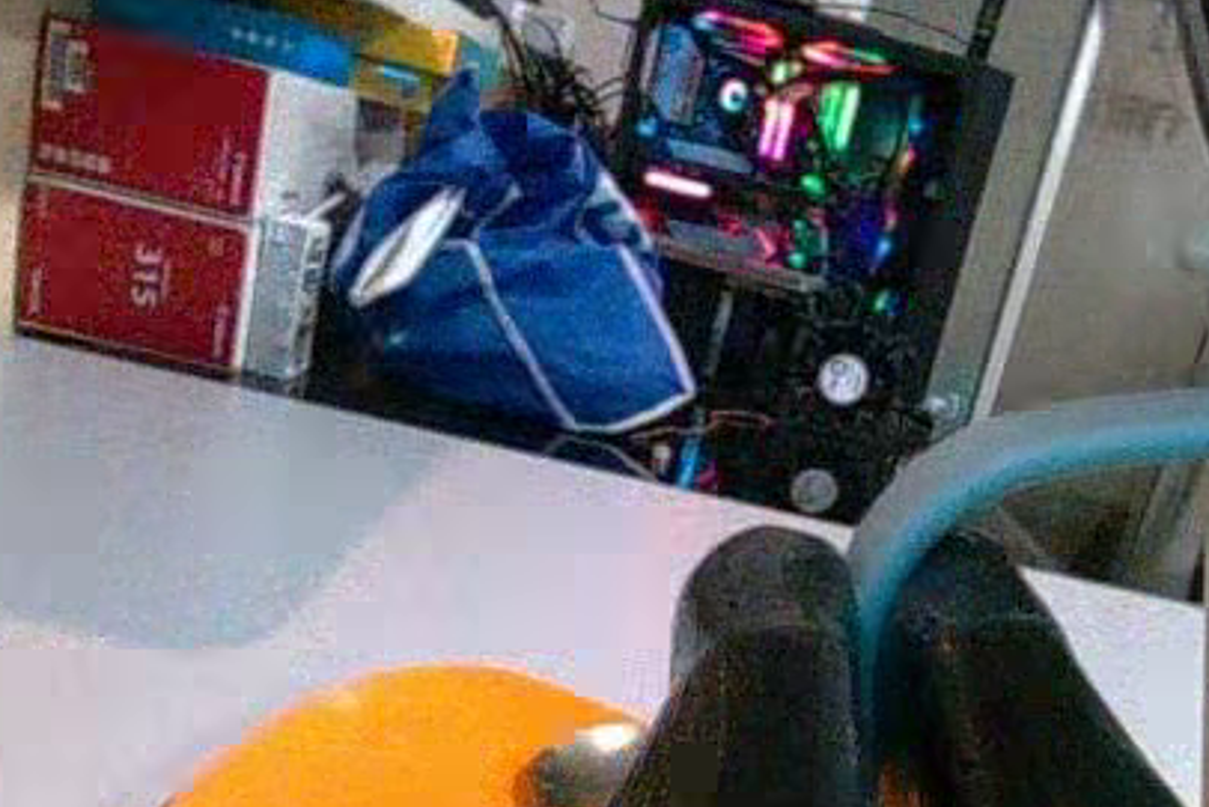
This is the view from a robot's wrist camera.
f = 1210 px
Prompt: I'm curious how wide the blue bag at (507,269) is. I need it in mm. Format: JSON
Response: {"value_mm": 267}

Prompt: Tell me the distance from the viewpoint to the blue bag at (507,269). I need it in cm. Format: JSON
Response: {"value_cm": 89.5}

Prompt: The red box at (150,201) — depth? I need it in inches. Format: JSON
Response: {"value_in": 32.2}

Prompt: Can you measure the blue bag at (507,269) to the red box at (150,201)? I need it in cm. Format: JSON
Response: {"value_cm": 24.2}

